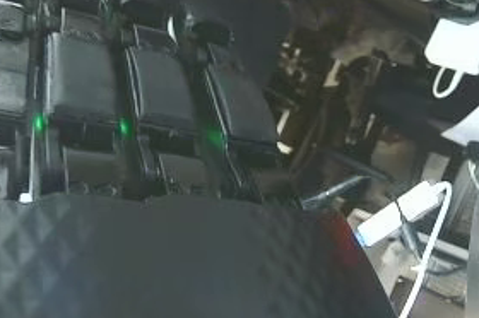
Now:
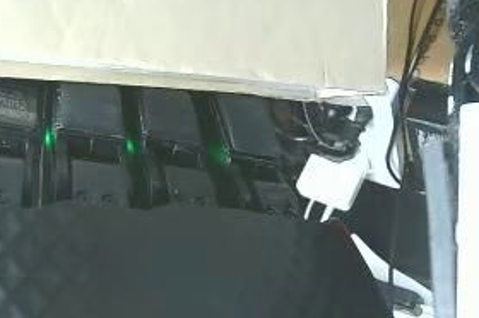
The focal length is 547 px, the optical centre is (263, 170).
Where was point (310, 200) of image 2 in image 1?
[441, 68]
